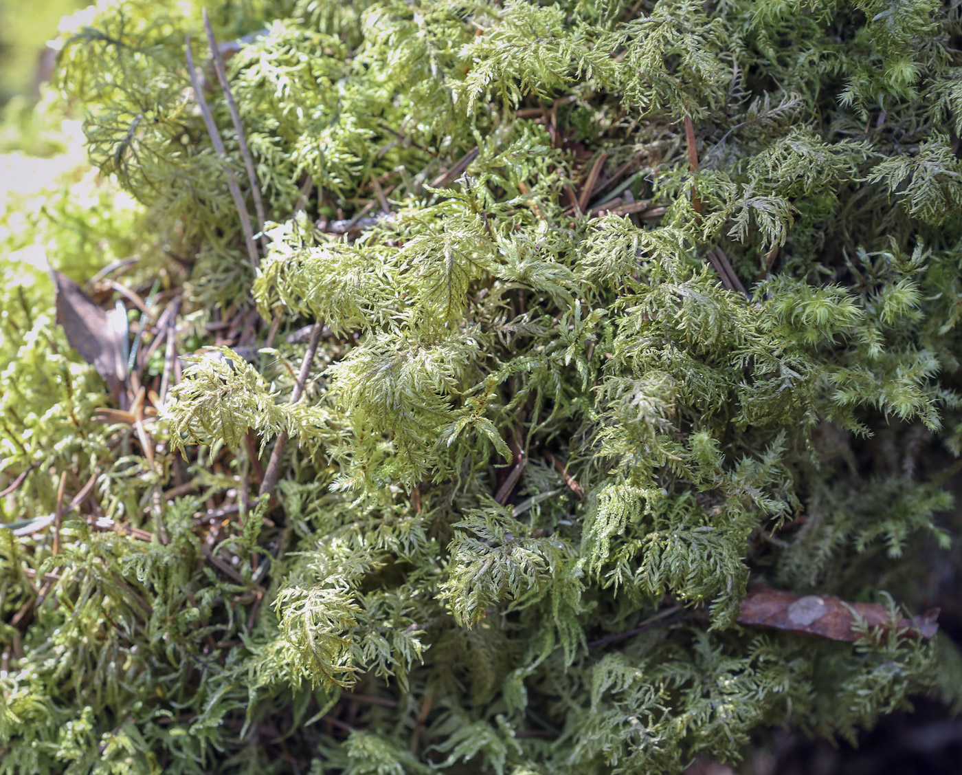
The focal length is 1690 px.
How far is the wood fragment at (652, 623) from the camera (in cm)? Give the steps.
Opposite edges: (587, 643), (693, 610)
Actual span ~ 2.2 cm
Apparent span = sqrt((693 - 587)**2 + (643 - 610)**2) = 111 px
Depth = focal length * actual span / apparent span = 1690 * 2.2 / 111 = 33.5 cm
